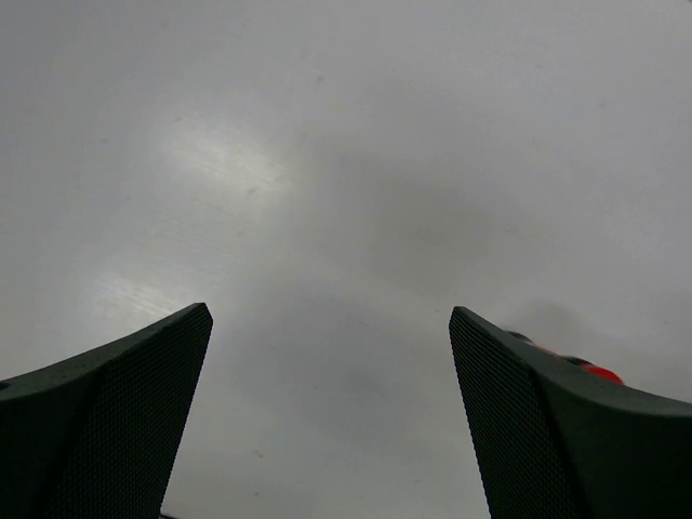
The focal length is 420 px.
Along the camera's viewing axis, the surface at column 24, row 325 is 365 millimeters out.
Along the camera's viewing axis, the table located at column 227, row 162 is 384 millimeters out.
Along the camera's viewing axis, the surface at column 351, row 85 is 399 millimeters out.
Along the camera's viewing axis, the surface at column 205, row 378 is 393 millimeters out.
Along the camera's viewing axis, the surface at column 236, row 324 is 394 millimeters out.
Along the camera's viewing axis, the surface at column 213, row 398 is 395 millimeters out.
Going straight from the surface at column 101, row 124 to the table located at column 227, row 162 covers 112 millimeters.
